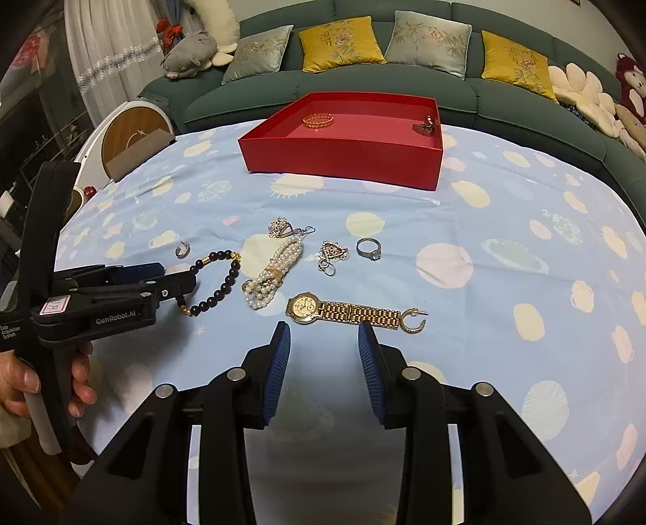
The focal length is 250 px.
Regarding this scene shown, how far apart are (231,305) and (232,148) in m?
0.323

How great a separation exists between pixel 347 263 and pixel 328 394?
0.100m

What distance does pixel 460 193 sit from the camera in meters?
0.232

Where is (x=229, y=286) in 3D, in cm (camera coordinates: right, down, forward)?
(-7.6, 2.0, 19.1)

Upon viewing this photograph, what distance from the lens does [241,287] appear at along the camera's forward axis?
0.627 ft

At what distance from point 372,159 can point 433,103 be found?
24.0cm

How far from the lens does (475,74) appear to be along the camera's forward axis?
0.790m

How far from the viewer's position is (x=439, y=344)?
5.57 inches

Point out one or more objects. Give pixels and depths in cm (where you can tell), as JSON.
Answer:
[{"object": "gold bracelet", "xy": [318, 120]}, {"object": "red tray", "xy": [343, 156], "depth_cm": 24.7}, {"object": "silver ring", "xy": [368, 247]}, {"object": "silver brooch", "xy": [283, 229], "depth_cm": 22.8}, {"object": "triangular pendant", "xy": [333, 253], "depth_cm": 20.2}, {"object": "watch", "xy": [307, 309], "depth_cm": 16.9}]

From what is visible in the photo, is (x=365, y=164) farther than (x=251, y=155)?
No

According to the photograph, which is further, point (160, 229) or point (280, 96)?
point (280, 96)

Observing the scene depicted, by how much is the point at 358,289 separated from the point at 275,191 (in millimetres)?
158

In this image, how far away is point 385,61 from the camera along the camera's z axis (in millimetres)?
920

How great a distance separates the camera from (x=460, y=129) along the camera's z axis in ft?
1.128

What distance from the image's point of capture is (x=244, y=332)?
16.6 centimetres

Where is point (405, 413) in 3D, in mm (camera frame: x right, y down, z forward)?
(24, 45, 61)

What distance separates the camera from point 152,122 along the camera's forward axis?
3.033 ft

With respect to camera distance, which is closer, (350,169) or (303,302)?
(303,302)
